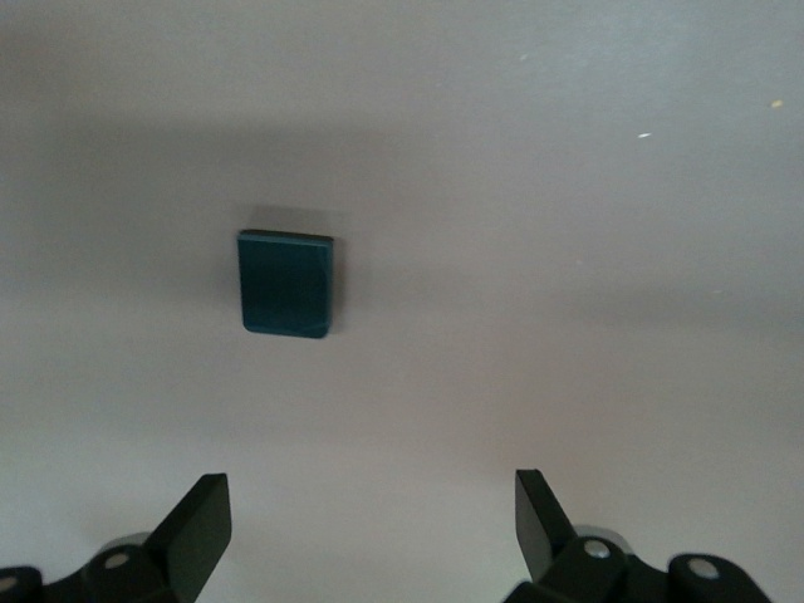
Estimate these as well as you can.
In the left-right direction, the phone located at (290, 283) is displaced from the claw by 3 in left.
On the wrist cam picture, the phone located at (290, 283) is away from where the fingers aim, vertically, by 2 in up.
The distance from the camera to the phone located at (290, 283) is 15 in.
